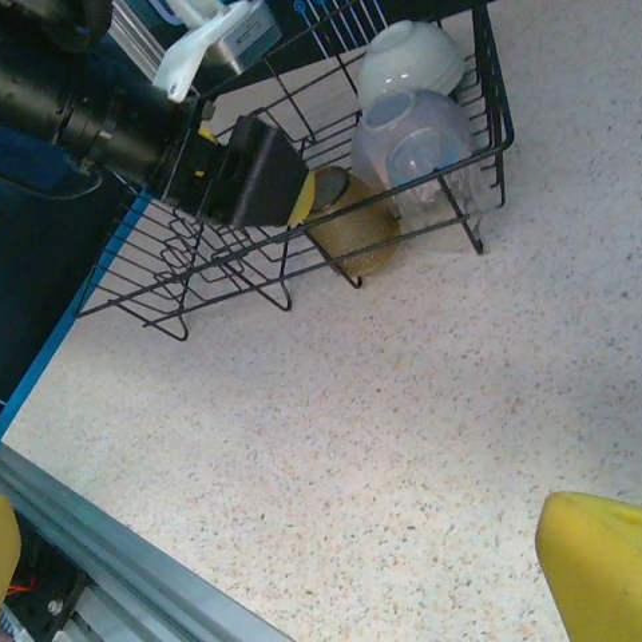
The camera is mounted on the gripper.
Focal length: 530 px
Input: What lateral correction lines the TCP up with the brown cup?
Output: 7.9 cm to the right
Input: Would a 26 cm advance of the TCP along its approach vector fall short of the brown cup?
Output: yes
